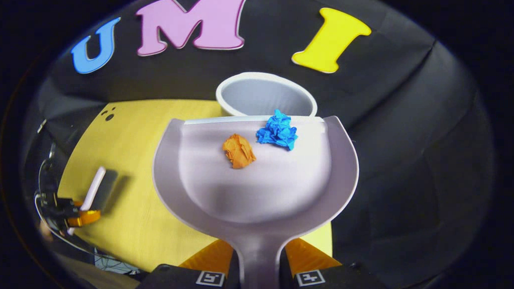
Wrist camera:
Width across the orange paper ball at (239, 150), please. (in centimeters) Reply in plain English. Side to side, the width of the orange paper ball at (239, 150) is about 3.0 cm.
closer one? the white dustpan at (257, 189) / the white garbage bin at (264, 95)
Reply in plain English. The nearer to the camera, of the white dustpan at (257, 189) and the white garbage bin at (264, 95), is the white dustpan.
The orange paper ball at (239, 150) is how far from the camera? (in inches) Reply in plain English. The orange paper ball at (239, 150) lies at roughly 7.0 in from the camera.
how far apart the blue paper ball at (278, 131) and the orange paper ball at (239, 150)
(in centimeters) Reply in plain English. distance from the blue paper ball at (278, 131) to the orange paper ball at (239, 150) is roughly 5.1 cm
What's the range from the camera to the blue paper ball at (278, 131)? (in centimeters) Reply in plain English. The blue paper ball at (278, 131) is at a depth of 17.6 cm.
